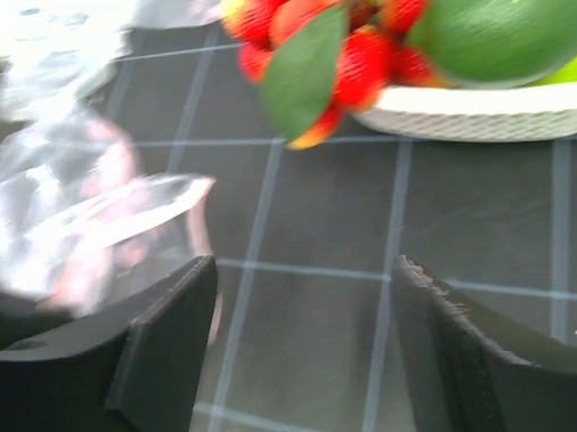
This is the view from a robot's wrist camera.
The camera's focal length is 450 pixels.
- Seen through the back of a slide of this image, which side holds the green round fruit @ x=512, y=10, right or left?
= left
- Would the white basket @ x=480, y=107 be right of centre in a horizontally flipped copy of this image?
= no
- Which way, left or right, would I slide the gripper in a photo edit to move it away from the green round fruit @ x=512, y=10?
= left
